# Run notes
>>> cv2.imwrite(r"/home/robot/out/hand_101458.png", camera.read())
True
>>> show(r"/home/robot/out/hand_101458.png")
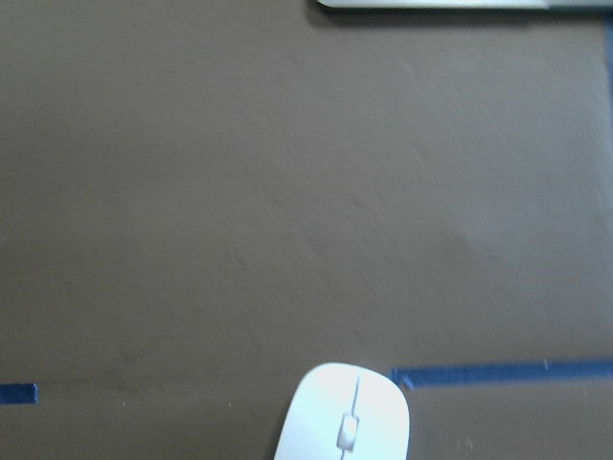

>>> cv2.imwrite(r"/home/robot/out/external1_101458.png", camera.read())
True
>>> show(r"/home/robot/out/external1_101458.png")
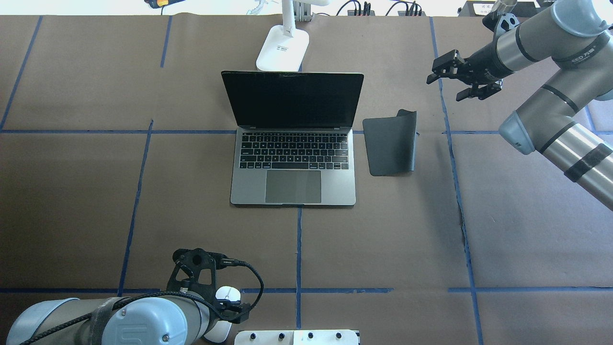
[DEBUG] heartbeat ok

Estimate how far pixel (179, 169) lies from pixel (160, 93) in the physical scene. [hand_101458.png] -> 4.4 centimeters
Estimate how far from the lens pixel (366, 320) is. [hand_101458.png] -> 22.9 centimeters
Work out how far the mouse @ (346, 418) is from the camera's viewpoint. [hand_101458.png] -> 21.5 centimeters
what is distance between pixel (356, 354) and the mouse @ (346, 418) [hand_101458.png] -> 3.0 centimeters
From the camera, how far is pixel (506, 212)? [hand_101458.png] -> 23.6 centimeters
